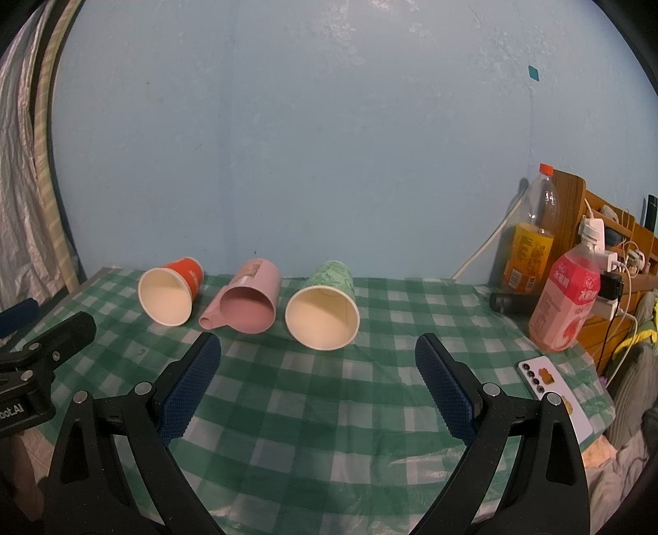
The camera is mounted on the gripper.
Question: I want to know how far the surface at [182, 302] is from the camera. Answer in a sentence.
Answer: It's about 328 mm away.

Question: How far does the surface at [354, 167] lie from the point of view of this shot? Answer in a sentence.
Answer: It's roughly 373 mm from the lens.

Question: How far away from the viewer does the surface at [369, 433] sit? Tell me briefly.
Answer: Close to 196 mm.

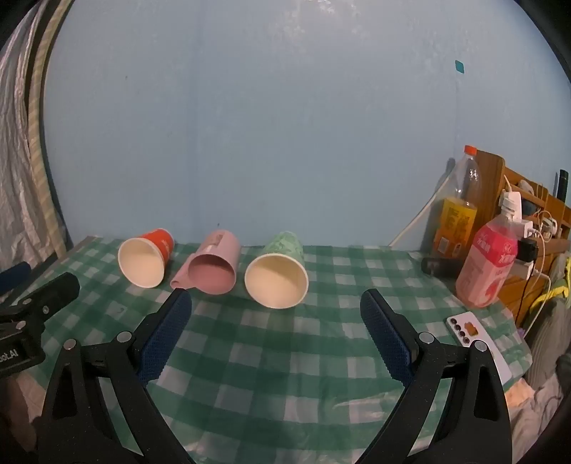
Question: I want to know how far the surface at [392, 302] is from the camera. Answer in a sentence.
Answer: It's about 303 mm away.

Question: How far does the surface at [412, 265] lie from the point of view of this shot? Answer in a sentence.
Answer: It's roughly 394 mm from the lens.

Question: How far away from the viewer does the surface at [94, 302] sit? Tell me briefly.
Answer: Close to 254 mm.

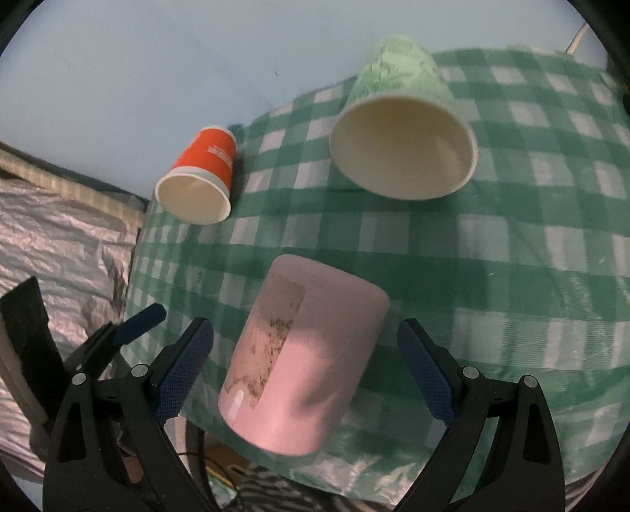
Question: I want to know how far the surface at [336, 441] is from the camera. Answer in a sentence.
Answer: It's about 132 mm away.

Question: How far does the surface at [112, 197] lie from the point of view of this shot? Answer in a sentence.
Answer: It's roughly 472 mm from the lens.

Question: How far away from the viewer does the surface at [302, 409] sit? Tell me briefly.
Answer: Close to 93 mm.

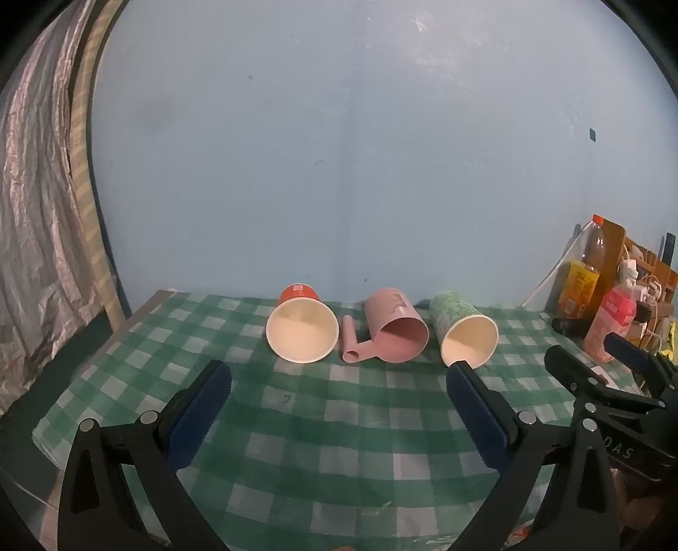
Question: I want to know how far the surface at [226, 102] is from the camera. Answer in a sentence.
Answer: It's about 315 mm away.

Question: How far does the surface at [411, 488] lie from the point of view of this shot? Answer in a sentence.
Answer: It's roughly 171 mm from the lens.

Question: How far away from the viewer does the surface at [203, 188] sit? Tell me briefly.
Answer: Close to 376 mm.

